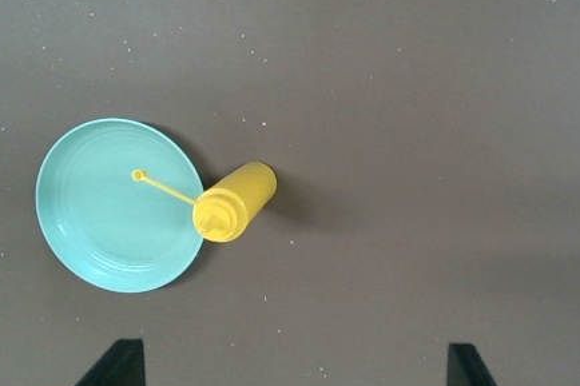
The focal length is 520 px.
Looking down the gripper's axis, how far ahead of the tips is the yellow squeeze bottle @ column 229, row 205? Reply in plain English. Something like 26.8 centimetres.
can u tell if the yellow squeeze bottle @ column 229, row 205 is left or right of gripper
Reply in plain English. Left, as far as I can tell.
